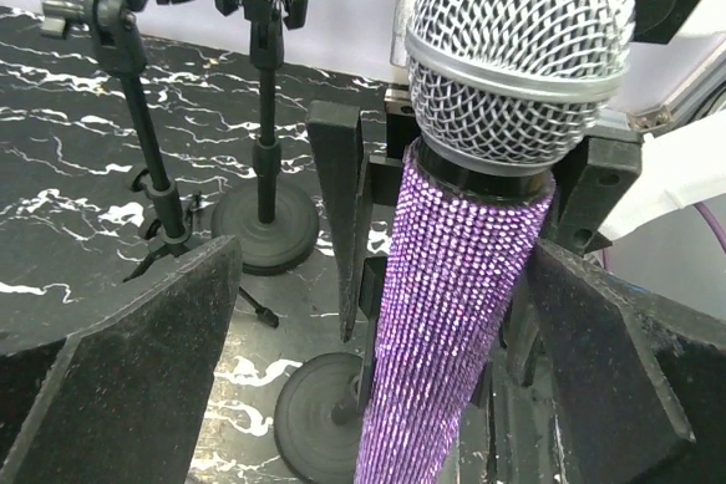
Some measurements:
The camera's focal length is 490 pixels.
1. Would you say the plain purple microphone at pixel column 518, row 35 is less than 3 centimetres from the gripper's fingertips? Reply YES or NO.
NO
